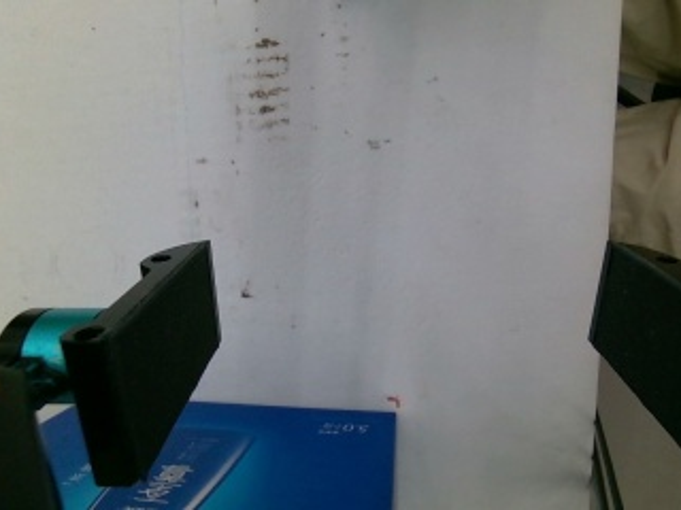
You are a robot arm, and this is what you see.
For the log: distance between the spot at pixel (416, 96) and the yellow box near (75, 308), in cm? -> No yellow box in view, so I can't say.
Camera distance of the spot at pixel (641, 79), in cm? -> 48.5 cm
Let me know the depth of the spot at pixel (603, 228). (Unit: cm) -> 30.8 cm
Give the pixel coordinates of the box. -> (264, 455)
